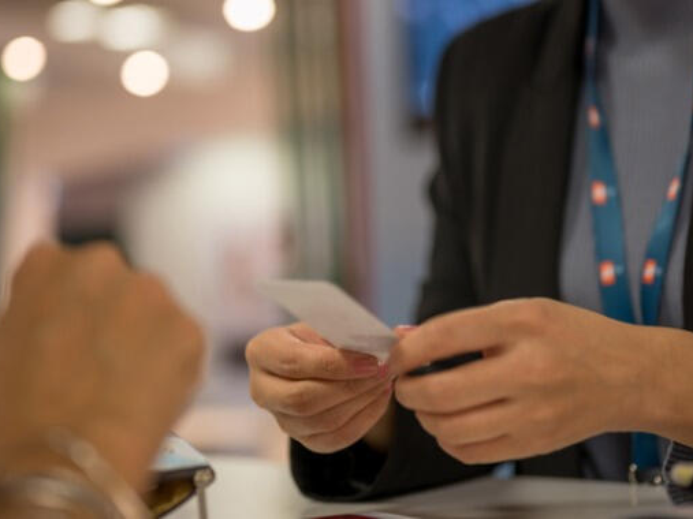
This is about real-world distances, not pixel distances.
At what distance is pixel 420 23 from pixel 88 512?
128 inches

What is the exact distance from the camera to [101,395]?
0.56 metres

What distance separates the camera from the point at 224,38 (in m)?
5.94

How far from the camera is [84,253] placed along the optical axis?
1.97 ft

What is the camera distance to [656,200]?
1.33m

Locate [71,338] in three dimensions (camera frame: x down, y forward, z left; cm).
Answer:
(4, 57, 16)

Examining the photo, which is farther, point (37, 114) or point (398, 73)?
point (37, 114)

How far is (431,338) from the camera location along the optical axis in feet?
2.33

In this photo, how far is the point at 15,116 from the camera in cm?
707

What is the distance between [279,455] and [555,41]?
11.4 ft

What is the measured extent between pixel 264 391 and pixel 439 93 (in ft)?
3.00

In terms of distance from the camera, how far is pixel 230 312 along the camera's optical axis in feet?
19.0

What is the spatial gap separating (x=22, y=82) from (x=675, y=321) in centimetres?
646

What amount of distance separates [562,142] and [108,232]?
5659 millimetres

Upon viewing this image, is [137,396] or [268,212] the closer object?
[137,396]

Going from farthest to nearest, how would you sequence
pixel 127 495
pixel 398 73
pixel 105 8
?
pixel 105 8 → pixel 398 73 → pixel 127 495

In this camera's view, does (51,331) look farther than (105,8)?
No

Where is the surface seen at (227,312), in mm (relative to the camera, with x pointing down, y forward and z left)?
(304, 5820, 686)

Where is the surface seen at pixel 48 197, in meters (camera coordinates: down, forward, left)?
(-0.44, 7.06, 2.09)

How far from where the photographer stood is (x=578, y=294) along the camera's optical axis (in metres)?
1.37

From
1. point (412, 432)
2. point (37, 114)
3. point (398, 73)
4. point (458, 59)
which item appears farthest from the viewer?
point (37, 114)

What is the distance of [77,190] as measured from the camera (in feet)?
22.7

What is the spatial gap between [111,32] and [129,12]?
14.8 inches
